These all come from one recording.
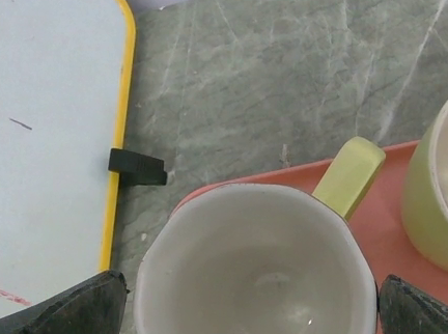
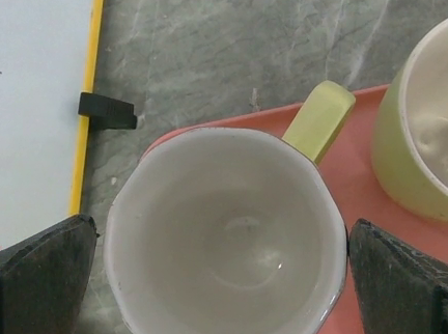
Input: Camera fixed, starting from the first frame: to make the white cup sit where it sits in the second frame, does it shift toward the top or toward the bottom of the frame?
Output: toward the top
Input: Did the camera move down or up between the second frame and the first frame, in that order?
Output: up
